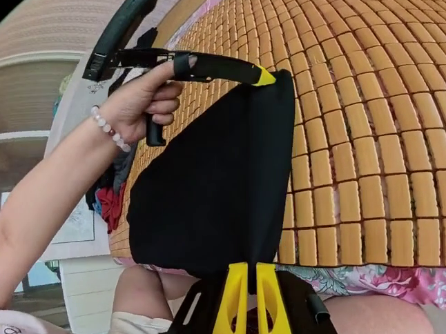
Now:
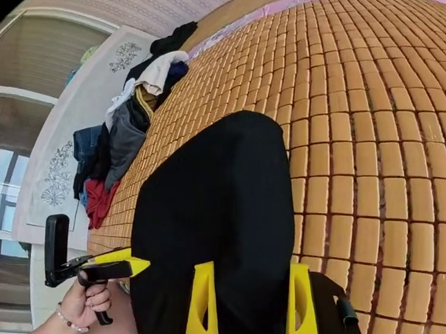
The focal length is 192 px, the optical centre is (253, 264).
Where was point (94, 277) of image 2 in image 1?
moved
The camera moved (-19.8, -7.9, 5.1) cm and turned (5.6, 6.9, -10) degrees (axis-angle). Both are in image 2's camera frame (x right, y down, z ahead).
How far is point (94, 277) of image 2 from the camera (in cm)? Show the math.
Same point in image 1: it moved, so can't triangulate
Depth: about 22.0 cm
